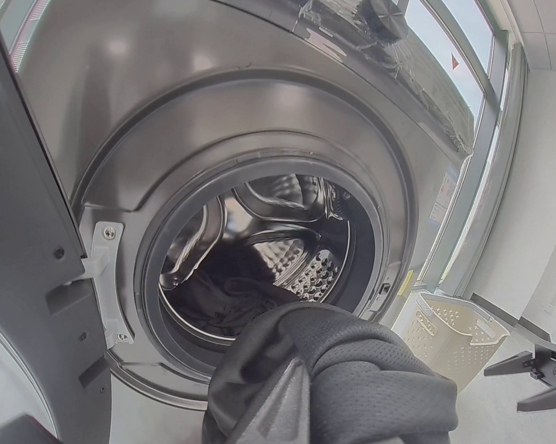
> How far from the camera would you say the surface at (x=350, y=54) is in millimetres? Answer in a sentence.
I'd say 165 mm.
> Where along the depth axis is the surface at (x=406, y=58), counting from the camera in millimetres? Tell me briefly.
Approximately 182 mm.
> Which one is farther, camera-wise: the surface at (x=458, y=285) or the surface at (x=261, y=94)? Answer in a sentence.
That would be the surface at (x=458, y=285).
